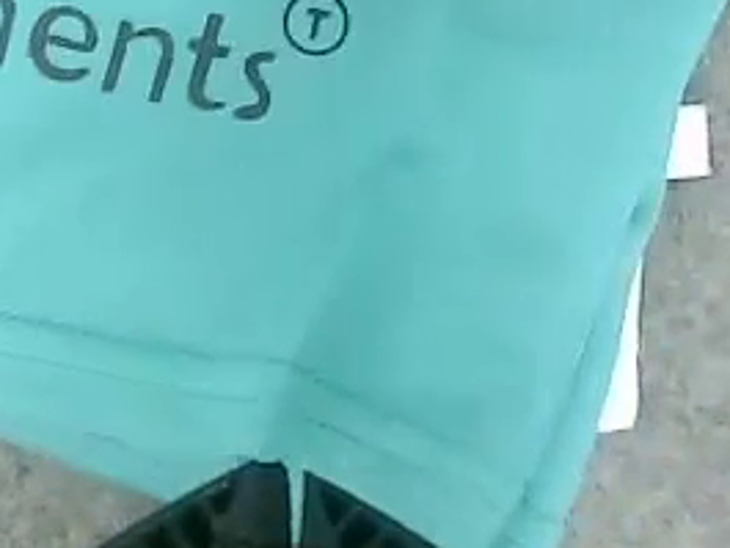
1. Is point 268,133 or is point 70,499 the farther one from the camera?
point 70,499
2. How far back from the lens is point 285,150? [centimetres] Leave out the unit.
22.3
3. Along the viewing direction, how far away is point 612,53? [centimetres] Leave out the unit.
22.1
4. Can you tell if point 155,381 is more than 40 cm away from the camera? Return a boolean.
false
5. What's the camera's distance to point 254,254? [centimetres] Leave out the unit.
22.4
6. Quick sanity check: point 420,37 more than 11 cm out from the camera? Return a boolean.
true
7. What is the Euclidean distance between point 268,133 and point 420,37? [centimetres] Leave out the unit.
3.2
8. What's the 3D distance point 254,254 to point 612,53? [centimetres] Leave out the unit.
7.3
